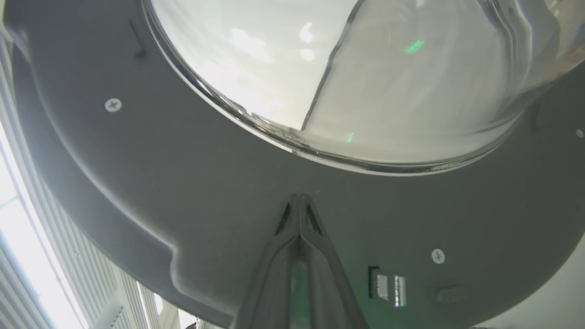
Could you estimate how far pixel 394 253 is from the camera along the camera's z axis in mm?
106

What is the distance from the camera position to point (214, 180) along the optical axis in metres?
0.107
